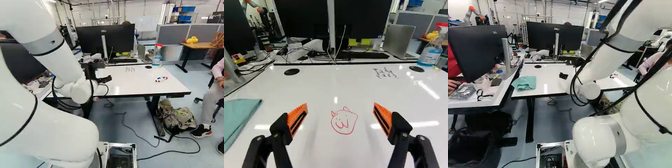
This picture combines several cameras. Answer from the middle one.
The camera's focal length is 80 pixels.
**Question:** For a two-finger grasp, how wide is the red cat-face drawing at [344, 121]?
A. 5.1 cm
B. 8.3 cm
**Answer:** B.

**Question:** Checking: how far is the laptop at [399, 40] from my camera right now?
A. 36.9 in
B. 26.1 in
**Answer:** B.

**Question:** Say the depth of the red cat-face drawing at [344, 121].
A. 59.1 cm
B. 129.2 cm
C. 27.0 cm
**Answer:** C.

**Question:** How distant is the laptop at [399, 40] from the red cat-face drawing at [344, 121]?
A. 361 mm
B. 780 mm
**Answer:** B.

